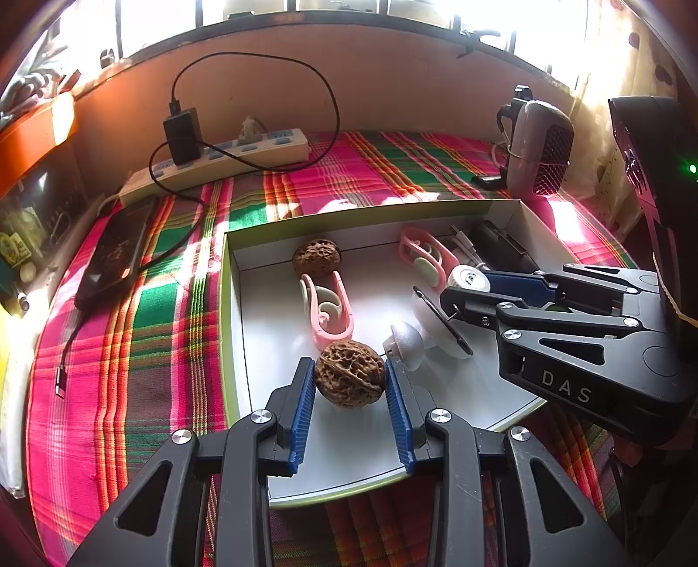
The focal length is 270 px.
How far away does pixel column 189, row 93 sit from the point where this was shot?

It's roughly 259 millimeters from the lens.

Depth to the white shallow box at column 334, row 451, please.

I'd estimate 109 millimeters.

How far back from the lens is the brown walnut at column 350, row 378?

Roughly 104 millimeters.

